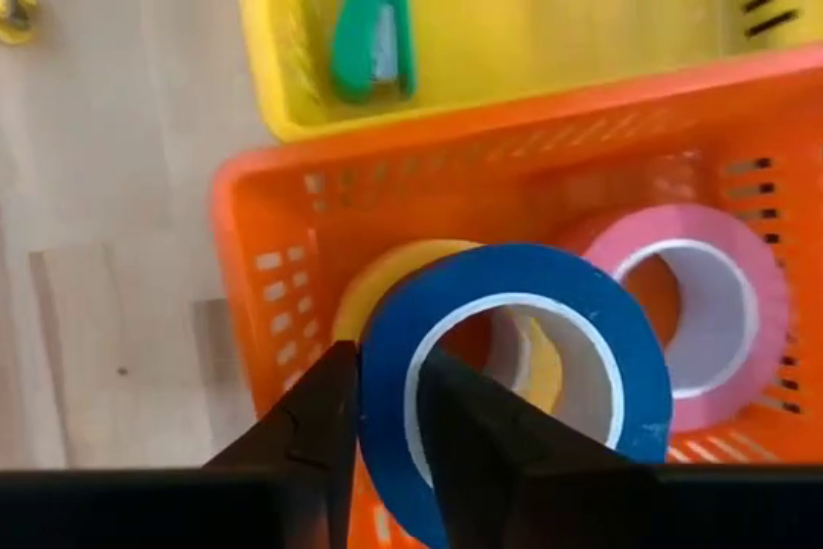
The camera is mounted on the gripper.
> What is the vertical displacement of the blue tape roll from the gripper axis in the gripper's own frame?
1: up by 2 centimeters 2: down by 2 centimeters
1
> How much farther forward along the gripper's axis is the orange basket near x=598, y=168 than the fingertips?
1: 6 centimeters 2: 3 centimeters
1
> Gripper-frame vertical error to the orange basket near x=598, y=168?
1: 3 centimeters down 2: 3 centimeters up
2
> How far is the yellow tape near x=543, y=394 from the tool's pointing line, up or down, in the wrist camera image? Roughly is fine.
Down by 1 centimeter.
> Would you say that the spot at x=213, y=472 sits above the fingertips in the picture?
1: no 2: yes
1
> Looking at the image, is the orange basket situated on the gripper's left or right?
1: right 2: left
1
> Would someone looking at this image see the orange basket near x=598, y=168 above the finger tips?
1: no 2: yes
2
